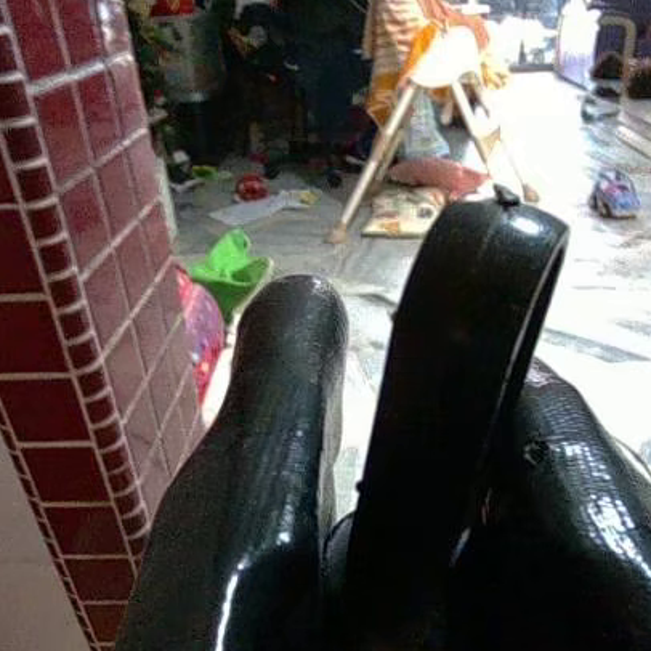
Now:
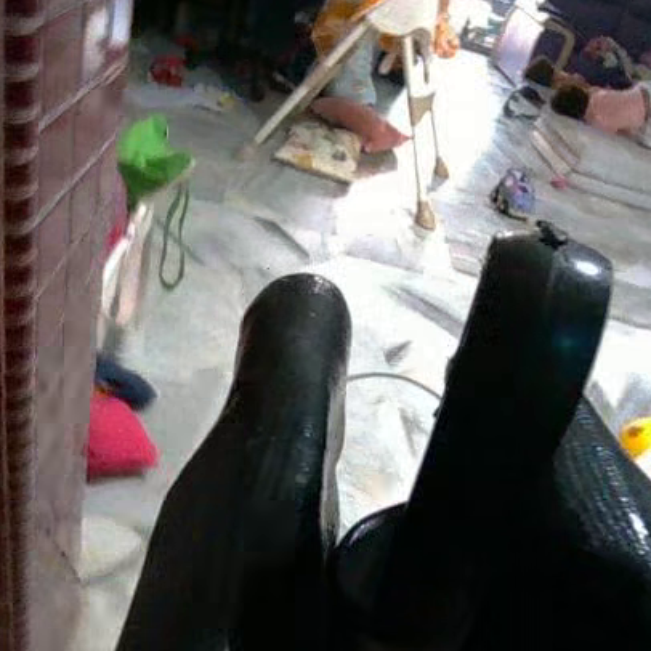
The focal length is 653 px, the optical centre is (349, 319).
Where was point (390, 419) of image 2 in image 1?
hidden
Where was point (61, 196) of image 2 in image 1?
[123, 329]
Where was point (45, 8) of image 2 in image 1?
[54, 181]
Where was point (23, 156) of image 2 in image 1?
[70, 305]
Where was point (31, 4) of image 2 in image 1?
[40, 181]
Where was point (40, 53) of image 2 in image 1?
[61, 218]
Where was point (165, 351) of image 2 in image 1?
hidden
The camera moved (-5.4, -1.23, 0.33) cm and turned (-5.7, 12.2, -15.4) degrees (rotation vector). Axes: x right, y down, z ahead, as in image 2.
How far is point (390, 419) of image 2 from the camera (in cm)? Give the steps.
Match in image 1: hidden, so can't triangulate
Estimated depth ≈ 127.4 cm
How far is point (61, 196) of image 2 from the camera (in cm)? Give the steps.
Match in image 1: (123, 329)
Lens distortion: small
With the camera's turn undone = (123, 329) rotated by (5.7, -12.2, 15.4) degrees = (-33, 175)
Disparity in x = -33 - 61 = -94 px
Pixels from centre = -33 - 349 = -382 px
Depth = (focal length * move right - pixels from centre * move ahead) / disparity = (653 * (-5.4) - (-382) * 0.33) / (-94) = (-3526.2 - (-126.06)) / (-94) = -3400.14 / (-94) = 36.2 cm
